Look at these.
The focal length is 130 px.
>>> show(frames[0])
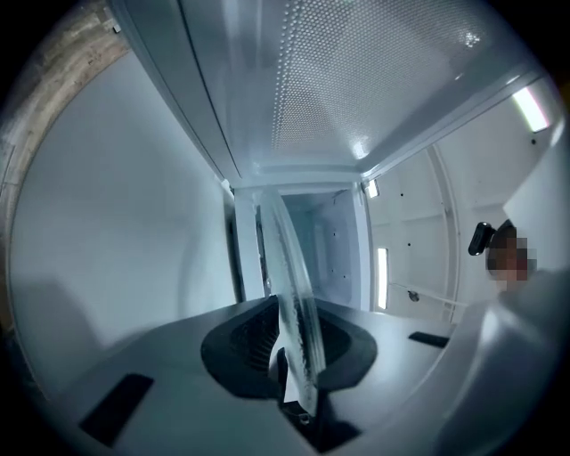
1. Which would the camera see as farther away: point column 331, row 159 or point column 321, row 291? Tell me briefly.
Point column 321, row 291.
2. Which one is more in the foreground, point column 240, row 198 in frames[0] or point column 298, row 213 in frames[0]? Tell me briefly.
Looks like point column 240, row 198 in frames[0].
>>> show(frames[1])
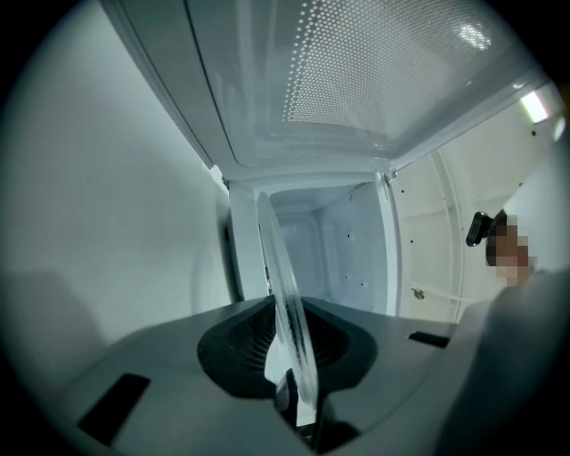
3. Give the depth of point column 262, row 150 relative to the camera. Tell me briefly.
Somewhere near 0.101 metres.
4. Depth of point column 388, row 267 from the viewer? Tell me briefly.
0.168 metres, roughly.
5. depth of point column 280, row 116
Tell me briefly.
Approximately 0.075 metres.
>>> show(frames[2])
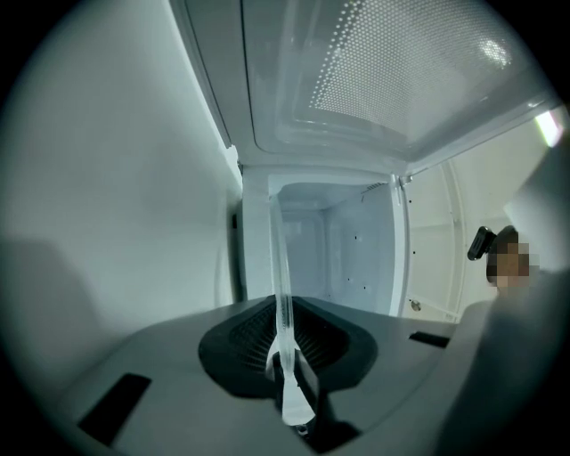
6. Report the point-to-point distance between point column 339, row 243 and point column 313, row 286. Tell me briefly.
Approximately 0.161 metres.
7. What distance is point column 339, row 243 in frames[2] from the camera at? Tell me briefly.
I'd say 0.358 metres.
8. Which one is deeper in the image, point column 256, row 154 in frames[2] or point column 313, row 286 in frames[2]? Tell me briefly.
It would be point column 313, row 286 in frames[2].
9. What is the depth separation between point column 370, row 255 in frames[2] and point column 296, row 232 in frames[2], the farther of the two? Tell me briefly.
It's 0.169 metres farther away.
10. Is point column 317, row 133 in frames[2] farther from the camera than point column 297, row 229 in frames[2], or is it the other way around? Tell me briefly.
Point column 297, row 229 in frames[2] sits farther back.
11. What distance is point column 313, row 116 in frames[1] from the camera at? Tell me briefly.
0.079 metres or so.
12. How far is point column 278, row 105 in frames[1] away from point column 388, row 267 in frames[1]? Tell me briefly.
Roughly 0.232 metres.
